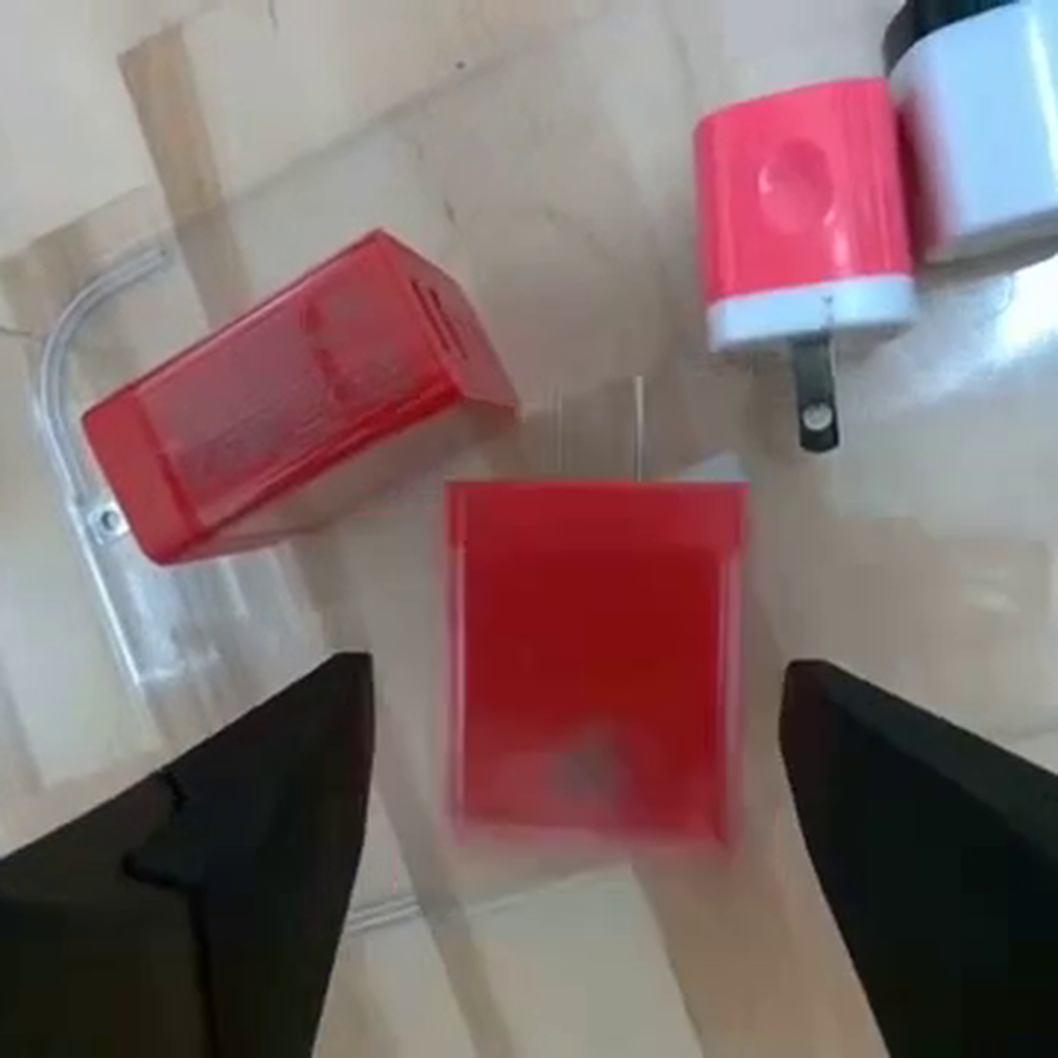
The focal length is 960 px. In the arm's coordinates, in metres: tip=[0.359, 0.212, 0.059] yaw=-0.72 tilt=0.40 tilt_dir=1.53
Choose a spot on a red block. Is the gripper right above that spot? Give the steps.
Red block: pixel (592, 662)
Spot straight below the gripper: (619, 648)
Error right in the picture ≈ -0.004 m
Error up in the picture ≈ -0.003 m
Picture right, in the arm's axes = (cos(yaw), sin(yaw)) = (cos(-0.72), sin(-0.72)) = (0.752, -0.659)
Picture up, in the arm's axes = (-sin(yaw), cos(yaw)) = (0.659, 0.752)
Move = error right · picture right + error up · picture up = -0.004 · (0.752, -0.659) + (-0.003) · (0.659, 0.752) = (-0.005, 0.000) m
Target = tip + move = (0.359, 0.212) + (-0.005, 0.000) = (0.354, 0.212) m
Length of the move = √((-0.005)² + 0.000²) = 0.005 m
Lined up (within 0.02 m)? 0.005 < 0.02, so yes
